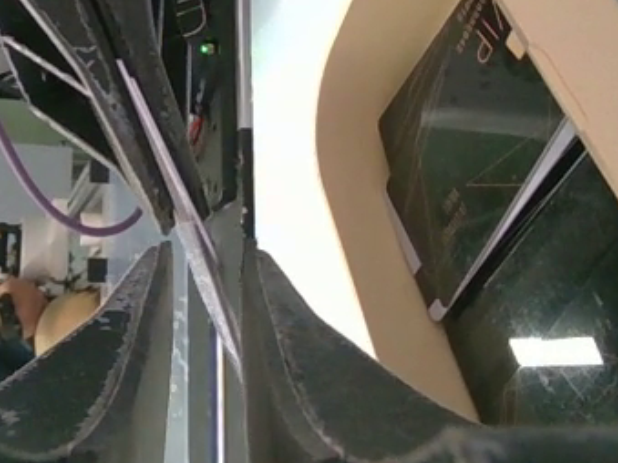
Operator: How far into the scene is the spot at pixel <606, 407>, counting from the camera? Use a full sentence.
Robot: The z-distance from the camera to the spot at pixel <606, 407> is 18.1 cm.
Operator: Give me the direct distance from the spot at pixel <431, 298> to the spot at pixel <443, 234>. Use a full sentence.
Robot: Measured in 3D, the distance from the spot at pixel <431, 298> to the spot at pixel <443, 234> is 2.0 cm.
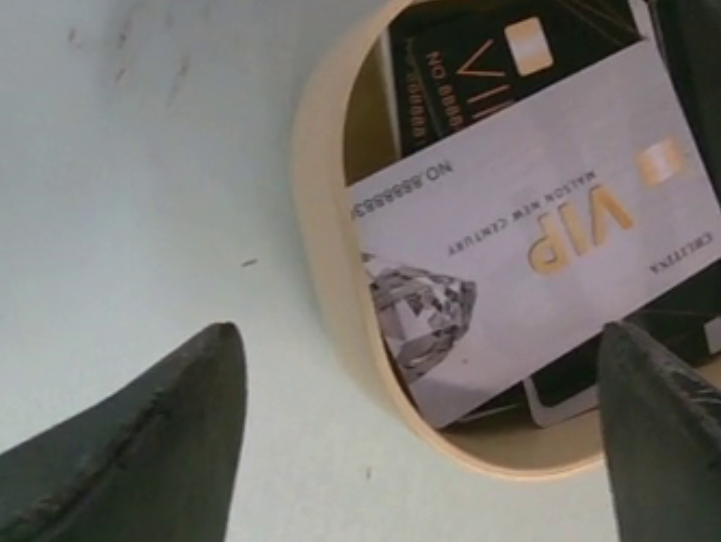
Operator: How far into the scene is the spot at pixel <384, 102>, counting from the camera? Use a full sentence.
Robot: The z-distance from the camera to the spot at pixel <384, 102> is 19.1 cm.
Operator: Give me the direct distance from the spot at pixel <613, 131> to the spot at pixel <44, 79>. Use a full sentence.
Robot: Measured in 3D, the distance from the spot at pixel <613, 131> to the spot at pixel <44, 79> is 12.1 cm.
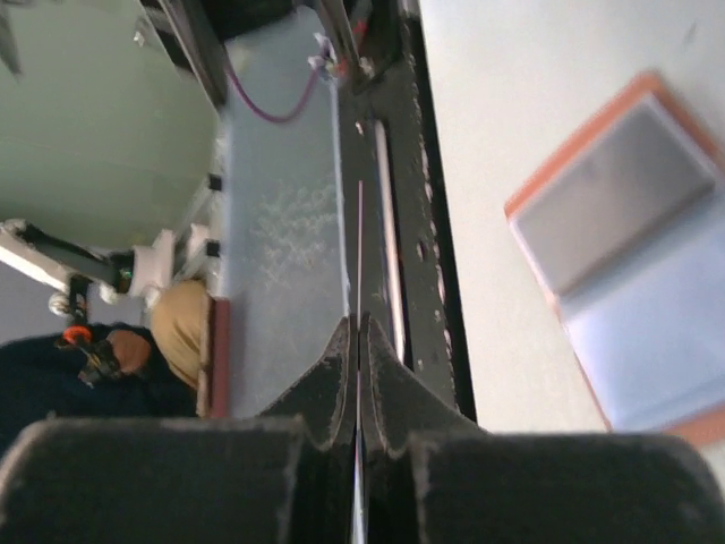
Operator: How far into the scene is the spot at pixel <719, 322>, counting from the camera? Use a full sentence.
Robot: The z-distance from the camera to the spot at pixel <719, 322> is 19.2 cm.
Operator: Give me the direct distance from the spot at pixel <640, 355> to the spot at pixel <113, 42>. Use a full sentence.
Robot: Measured in 3D, the distance from the spot at pixel <640, 355> to the spot at pixel <113, 42> is 159.4 cm.
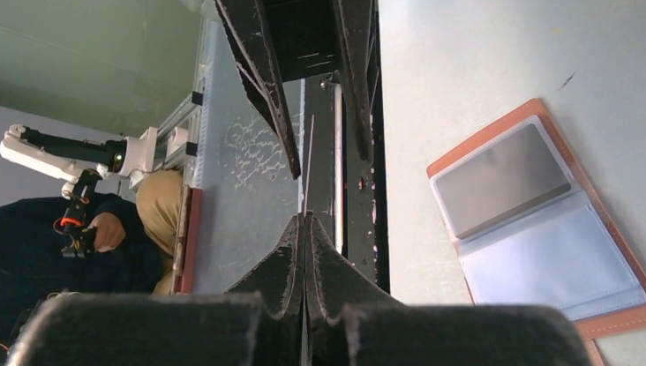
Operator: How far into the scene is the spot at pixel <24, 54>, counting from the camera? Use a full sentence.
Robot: The z-distance from the camera to the spot at pixel <24, 54> is 152.0 cm.
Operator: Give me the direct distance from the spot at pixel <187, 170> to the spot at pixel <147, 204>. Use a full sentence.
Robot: Measured in 3D, the distance from the spot at pixel <187, 170> to the spot at pixel <147, 204> is 12.6 cm.
